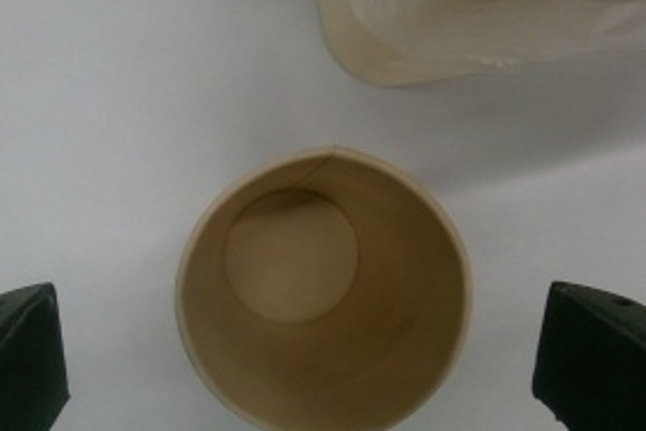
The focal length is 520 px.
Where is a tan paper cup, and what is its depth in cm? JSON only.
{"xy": [323, 292], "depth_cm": 20.6}
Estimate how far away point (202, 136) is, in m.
0.19
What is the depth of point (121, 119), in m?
0.19
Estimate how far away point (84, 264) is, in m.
0.20
